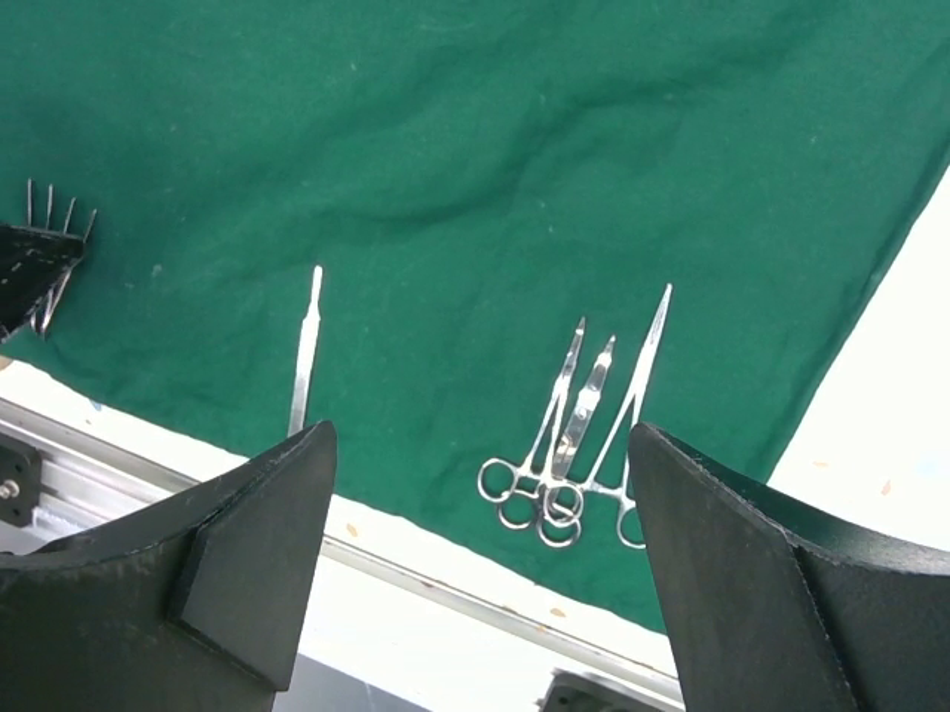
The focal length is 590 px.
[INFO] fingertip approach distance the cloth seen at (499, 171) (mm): 194
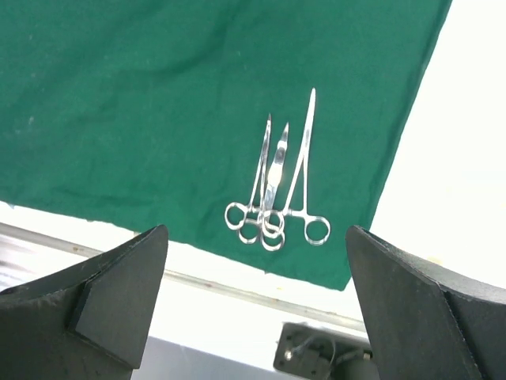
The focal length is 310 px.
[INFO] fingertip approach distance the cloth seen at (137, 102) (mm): 199
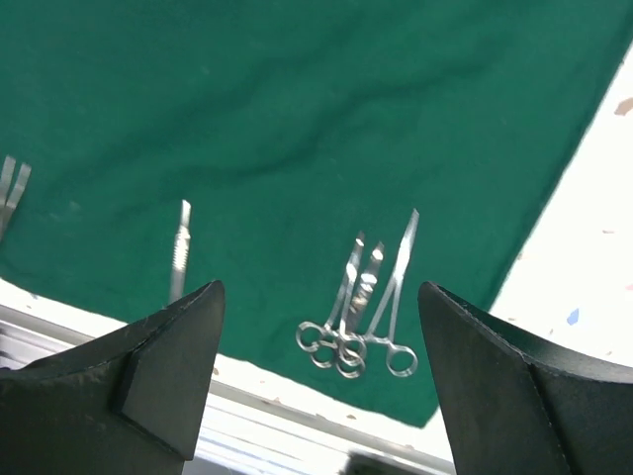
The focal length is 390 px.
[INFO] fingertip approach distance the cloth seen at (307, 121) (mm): 191
